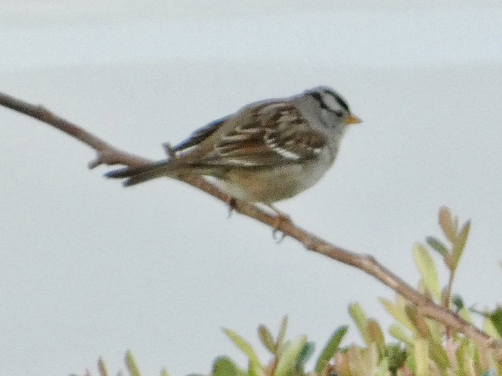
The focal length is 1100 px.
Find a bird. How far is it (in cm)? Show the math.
Position in the image: (260, 148)
Opposite edges: (107, 176), (360, 122)
Size in the image = √((360 - 107)² + (176 - 122)²) = 259 px
Physical size ≈ 15.0 cm
Depth = focal length × physical size / size in the image = 1100 × 15.0 / 259 = 63.7 cm
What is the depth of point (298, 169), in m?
0.638
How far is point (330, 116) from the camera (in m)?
0.725
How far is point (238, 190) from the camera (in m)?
0.615
